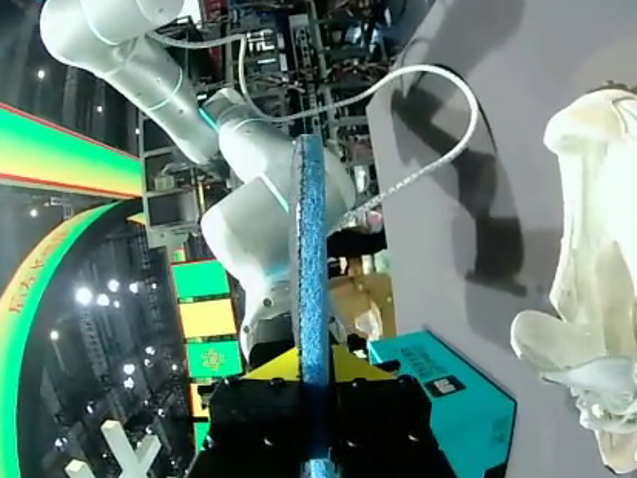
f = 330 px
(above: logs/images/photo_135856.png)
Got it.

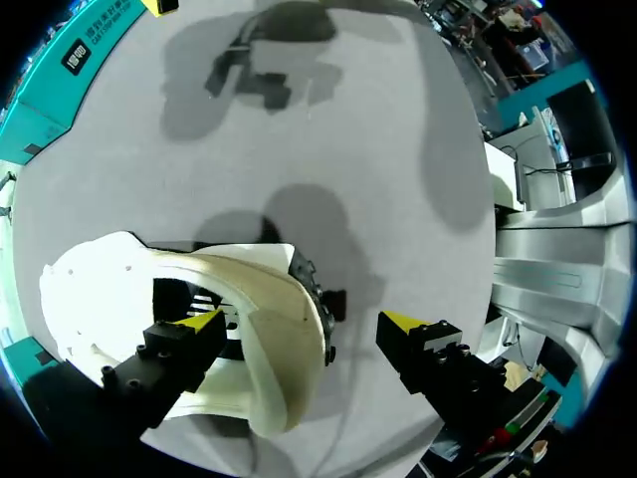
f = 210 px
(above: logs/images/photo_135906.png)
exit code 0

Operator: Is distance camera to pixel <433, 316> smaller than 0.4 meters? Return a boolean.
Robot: True
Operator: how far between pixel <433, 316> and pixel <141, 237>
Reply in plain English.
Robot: ~0.30 meters
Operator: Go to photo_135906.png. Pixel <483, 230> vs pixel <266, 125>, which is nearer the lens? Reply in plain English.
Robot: I'd say pixel <266, 125>.
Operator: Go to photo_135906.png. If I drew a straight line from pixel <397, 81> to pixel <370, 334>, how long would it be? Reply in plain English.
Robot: Looks like 0.28 meters.
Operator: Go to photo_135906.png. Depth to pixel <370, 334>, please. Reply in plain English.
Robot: Roughly 0.18 meters from the viewpoint.
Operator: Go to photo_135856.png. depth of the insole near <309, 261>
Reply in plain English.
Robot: I'd estimate 0.09 meters.
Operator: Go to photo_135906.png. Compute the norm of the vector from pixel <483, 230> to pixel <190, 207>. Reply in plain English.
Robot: 0.32 meters or so.
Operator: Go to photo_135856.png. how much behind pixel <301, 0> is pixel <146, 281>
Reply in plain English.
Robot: by 4.31 meters
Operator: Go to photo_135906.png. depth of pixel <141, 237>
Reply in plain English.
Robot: Looks like 0.15 meters.
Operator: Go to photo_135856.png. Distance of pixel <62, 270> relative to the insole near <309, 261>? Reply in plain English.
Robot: Around 5.18 meters, point to point.
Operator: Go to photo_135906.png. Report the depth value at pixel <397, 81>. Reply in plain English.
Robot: Roughly 0.18 meters from the viewpoint.
